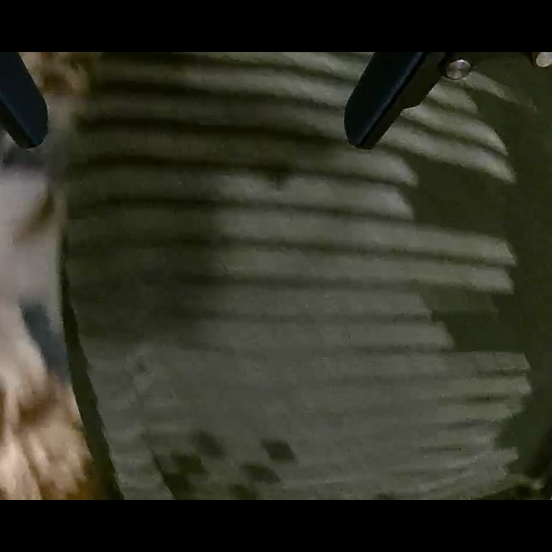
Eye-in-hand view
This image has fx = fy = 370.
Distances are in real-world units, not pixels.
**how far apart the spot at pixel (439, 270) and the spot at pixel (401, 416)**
98 mm.

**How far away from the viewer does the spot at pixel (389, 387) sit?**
217 mm.

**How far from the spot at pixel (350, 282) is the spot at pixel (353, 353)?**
43 mm.

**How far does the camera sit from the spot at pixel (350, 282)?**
198 mm.

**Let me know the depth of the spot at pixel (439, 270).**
206 mm.

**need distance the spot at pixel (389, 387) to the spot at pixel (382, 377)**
11 mm.

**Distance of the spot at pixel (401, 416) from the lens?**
224 mm.

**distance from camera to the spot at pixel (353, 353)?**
208 mm.

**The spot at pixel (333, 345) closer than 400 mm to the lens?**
Yep.

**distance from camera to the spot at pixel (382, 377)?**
214 mm.

